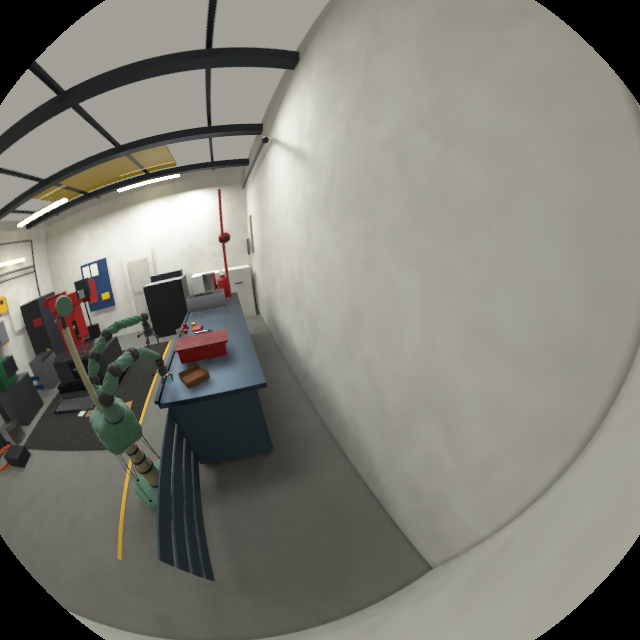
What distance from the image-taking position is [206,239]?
17.330 feet

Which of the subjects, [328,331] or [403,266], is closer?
[403,266]

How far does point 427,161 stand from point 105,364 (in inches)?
189.65

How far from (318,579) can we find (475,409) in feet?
5.09

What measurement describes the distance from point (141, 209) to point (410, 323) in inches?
260.80

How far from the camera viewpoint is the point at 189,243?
5128 mm

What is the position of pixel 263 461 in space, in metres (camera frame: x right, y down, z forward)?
(-0.545, 1.365, 1.911)

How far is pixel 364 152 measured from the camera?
36.49 inches

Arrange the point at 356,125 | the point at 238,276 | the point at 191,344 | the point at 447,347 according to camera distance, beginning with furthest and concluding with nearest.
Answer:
the point at 238,276
the point at 191,344
the point at 356,125
the point at 447,347

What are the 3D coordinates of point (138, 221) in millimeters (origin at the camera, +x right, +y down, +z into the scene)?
(-4678, -2539, 4325)

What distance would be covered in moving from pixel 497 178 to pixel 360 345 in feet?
3.71

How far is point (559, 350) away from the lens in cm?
36.6

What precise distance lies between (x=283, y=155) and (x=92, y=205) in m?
6.01

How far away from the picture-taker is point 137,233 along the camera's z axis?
4417mm

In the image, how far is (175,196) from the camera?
4.55m

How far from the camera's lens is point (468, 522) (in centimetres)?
62.6

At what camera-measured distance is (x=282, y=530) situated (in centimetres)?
124.7

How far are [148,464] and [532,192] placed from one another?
8.129 feet

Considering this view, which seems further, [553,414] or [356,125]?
[356,125]

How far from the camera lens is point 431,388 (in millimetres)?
869

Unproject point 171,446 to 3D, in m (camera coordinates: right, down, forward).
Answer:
(-1.067, 0.909, 1.258)

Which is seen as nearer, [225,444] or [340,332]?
[340,332]

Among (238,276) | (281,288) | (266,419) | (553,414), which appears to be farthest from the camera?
(238,276)
